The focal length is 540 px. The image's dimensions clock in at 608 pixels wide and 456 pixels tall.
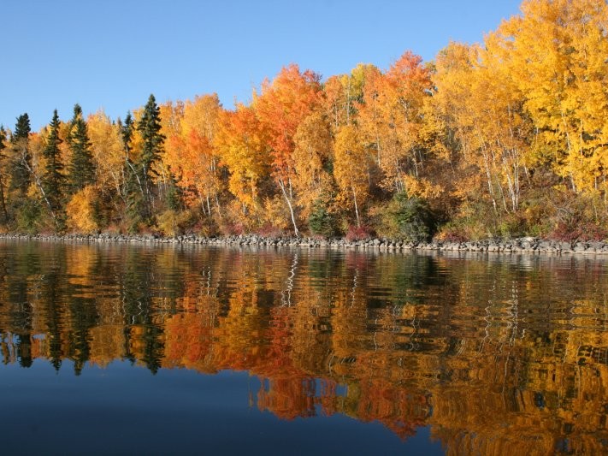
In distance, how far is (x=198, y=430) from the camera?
4.76 m

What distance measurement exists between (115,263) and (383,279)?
490 inches

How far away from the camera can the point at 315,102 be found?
49413 mm

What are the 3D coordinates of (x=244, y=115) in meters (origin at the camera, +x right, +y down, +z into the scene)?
(-5.41, -10.35, 49.06)

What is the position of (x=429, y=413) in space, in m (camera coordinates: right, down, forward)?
(1.18, 1.75, 5.05)

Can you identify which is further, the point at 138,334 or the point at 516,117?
the point at 516,117

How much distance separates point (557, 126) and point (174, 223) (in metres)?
37.6

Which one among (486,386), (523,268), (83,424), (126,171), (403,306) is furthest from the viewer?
(126,171)

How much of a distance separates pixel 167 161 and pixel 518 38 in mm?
39113

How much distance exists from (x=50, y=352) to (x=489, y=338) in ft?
20.9

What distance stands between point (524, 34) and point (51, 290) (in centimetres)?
3184

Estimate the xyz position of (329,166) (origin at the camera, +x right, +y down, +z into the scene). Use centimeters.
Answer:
(239, -574, 4992)

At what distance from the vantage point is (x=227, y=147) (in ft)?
168

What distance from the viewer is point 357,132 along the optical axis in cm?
4596

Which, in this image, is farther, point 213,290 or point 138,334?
point 213,290

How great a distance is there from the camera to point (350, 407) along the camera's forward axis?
17.3 feet

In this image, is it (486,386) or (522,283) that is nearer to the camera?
(486,386)

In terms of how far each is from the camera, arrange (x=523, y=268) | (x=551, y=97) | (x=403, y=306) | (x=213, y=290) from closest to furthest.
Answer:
(x=403, y=306) → (x=213, y=290) → (x=523, y=268) → (x=551, y=97)

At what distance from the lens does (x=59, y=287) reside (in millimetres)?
14112

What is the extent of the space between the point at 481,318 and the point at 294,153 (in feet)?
119

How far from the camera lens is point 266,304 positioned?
11785 mm

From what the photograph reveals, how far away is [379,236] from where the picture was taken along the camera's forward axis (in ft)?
139

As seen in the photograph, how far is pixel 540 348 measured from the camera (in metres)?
7.61
